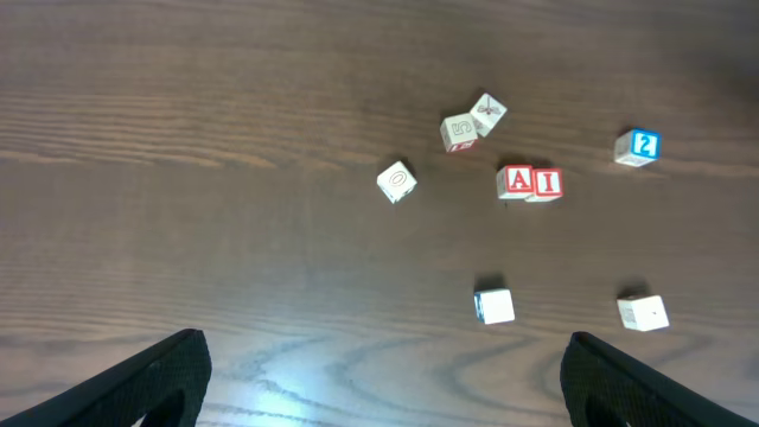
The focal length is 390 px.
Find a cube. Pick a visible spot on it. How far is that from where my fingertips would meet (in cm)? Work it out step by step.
Where the fingertips would meet: pixel (378, 350), depth ≈ 9.5 cm
Cube: pixel (396, 182), depth ≈ 39.9 cm
Ahead = object depth − fingertip depth = 39.9 − 9.5 = 30.4 cm
Right of the fingertips ≈ 1.6 cm
Down from the fingertips ≈ -6.7 cm
Straight-line distance = √(ahead² + right² + down²) = √(30.4² + 1.6² + (-6.7)²) = 31.2 cm
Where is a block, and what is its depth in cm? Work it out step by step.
Pixel: (638, 144)
Edges: (637, 129), (637, 166)
Size in pixels = 166 − 129 = 37 px
Real size ≈ 4.1 cm
Distance from the camera = focal length × real size / size in pixels = 390 × 4.1 / 37 = 43.2 cm
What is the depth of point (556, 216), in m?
0.430
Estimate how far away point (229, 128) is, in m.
0.434
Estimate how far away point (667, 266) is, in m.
0.425
